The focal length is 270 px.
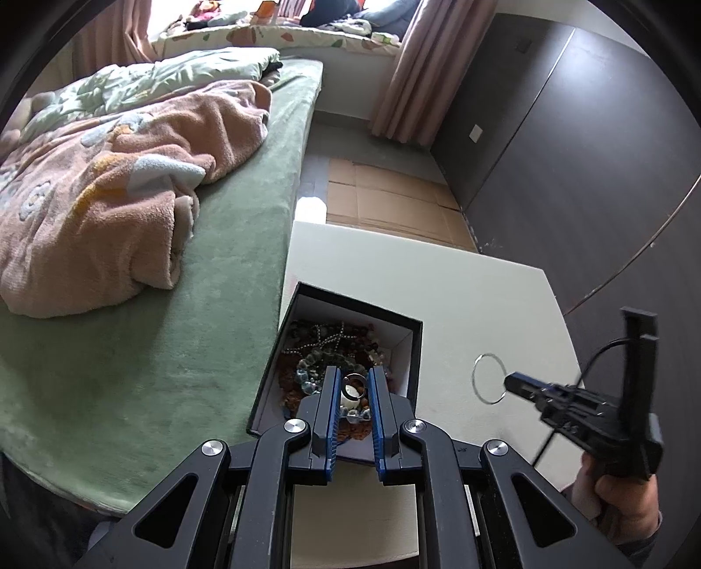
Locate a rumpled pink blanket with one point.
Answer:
[110, 184]

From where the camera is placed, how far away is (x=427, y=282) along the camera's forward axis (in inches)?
12.41

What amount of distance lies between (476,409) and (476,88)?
1609 millimetres

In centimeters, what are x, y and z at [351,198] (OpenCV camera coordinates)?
(-0.5, -44.6, 107.8)

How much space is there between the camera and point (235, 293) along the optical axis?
0.245m

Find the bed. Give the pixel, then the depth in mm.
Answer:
(175, 307), 219 mm

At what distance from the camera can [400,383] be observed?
20.3 centimetres

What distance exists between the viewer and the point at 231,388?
0.200 m

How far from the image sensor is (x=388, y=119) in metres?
1.294

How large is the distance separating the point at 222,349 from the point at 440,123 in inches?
69.48

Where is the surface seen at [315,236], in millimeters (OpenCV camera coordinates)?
(-43, -79, 306)

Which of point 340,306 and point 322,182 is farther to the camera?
point 322,182

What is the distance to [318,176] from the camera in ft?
3.648

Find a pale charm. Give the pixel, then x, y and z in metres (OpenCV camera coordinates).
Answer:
(352, 390), at (0.000, 0.063, 0.191)

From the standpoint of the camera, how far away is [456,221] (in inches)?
46.71

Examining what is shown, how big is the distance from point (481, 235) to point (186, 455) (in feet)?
4.084

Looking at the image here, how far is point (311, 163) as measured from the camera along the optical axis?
1156 millimetres

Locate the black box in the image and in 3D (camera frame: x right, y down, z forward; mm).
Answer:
(416,350), at (49, 35, 199)

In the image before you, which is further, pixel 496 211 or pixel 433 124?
pixel 433 124

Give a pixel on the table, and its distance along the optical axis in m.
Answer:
(460,280), 0.332 m

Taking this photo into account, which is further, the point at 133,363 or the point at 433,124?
the point at 433,124

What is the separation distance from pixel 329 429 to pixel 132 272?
232mm
